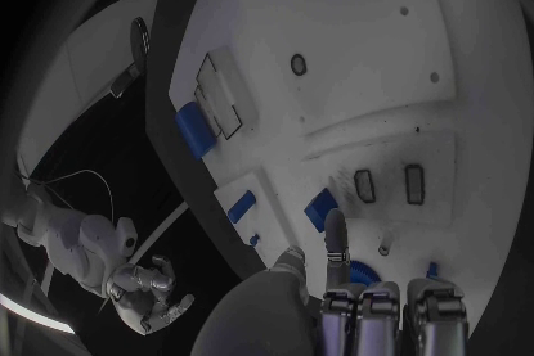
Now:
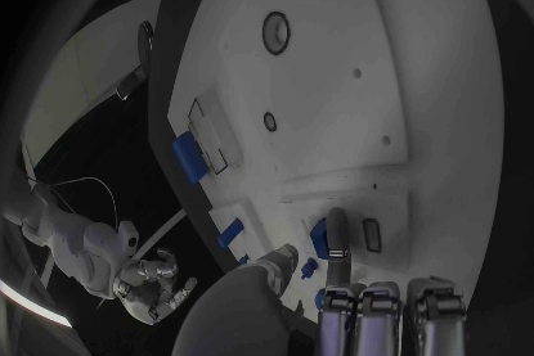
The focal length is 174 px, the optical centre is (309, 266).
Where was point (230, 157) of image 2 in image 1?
[245, 115]
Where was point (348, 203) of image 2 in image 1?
[388, 149]
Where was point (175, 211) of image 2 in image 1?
[175, 206]
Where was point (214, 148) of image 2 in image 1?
[226, 106]
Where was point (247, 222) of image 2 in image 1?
[260, 193]
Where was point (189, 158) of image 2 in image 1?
[195, 129]
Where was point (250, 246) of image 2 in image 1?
[261, 223]
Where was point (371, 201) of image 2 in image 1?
[416, 143]
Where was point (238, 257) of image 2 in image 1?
[247, 239]
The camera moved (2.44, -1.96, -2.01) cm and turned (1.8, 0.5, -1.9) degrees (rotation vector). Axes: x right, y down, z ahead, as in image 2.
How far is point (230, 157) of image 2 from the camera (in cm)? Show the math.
Match in image 1: (245, 115)
Lens distortion: too large to triangulate
Estimated depth ≈ 15.4 cm
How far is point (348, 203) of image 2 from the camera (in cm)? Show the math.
Match in image 1: (388, 149)
Lens distortion: too large to triangulate
Estimated depth ≈ 11.5 cm
